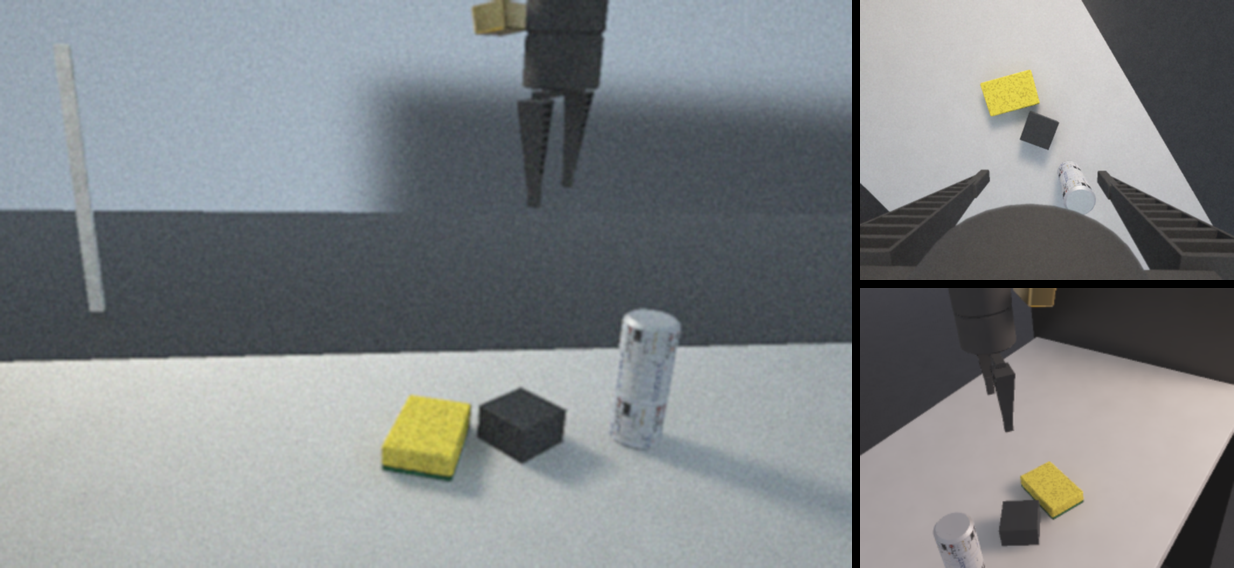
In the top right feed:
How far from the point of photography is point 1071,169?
347mm

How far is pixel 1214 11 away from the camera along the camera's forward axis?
1061 millimetres

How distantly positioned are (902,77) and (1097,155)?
0.453 metres

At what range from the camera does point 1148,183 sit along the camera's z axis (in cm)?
41.9

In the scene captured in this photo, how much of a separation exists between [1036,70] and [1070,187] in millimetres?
244

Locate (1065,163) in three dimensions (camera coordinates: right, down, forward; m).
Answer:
(0.041, 0.053, 0.386)

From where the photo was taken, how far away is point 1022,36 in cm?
35.1

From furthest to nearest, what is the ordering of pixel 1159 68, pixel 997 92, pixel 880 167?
pixel 1159 68
pixel 880 167
pixel 997 92

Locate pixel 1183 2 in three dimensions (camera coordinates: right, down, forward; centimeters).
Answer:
(82.6, -83.1, 104.7)

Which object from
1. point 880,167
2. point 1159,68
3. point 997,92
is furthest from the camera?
point 1159,68

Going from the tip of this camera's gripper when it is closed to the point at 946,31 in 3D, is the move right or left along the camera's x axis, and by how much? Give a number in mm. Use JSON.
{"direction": "left", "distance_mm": 197}

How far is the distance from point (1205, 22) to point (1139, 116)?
4.041 feet

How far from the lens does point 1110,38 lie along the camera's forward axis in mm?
1079

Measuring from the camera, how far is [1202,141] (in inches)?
48.13

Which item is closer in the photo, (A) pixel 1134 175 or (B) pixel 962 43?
(B) pixel 962 43

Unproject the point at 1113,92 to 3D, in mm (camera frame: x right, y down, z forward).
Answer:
(145, -104, 376)

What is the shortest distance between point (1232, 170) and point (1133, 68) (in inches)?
42.02

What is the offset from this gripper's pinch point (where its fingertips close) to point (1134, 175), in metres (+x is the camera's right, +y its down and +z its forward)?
(0.212, 0.055, 0.272)

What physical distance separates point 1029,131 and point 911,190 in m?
0.325

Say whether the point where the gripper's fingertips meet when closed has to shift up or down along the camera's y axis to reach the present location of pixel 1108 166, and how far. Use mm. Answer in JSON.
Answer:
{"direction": "down", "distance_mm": 33}

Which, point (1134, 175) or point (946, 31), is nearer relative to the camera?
point (946, 31)

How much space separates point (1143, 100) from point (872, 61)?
128.5cm

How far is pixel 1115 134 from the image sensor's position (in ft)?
1.293

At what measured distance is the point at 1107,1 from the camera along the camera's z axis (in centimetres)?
103.8

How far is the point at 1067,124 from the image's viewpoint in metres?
0.388

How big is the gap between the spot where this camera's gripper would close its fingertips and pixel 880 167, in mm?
459

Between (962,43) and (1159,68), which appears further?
(1159,68)
